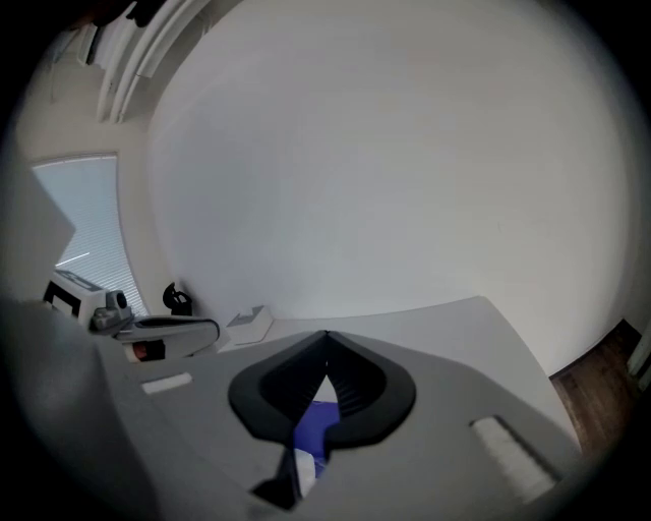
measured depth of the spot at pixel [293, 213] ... 15 inches
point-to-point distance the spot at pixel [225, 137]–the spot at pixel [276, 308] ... 24 inches
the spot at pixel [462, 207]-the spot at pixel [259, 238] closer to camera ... The spot at pixel [462, 207]
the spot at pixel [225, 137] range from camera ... 15 inches
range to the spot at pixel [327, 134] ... 12 inches
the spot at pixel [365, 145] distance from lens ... 11 inches
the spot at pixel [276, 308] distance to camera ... 20 inches
